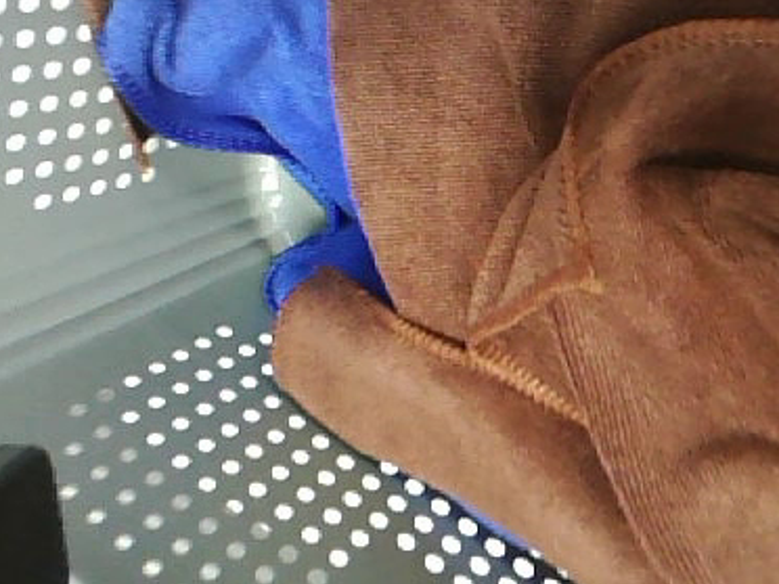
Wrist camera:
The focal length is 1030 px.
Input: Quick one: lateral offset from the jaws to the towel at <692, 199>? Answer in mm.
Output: Right by 54 millimeters.
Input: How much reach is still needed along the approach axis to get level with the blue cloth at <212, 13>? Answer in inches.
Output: ~7.5 inches.
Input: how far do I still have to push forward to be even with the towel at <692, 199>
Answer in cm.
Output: ~11.6 centimeters.
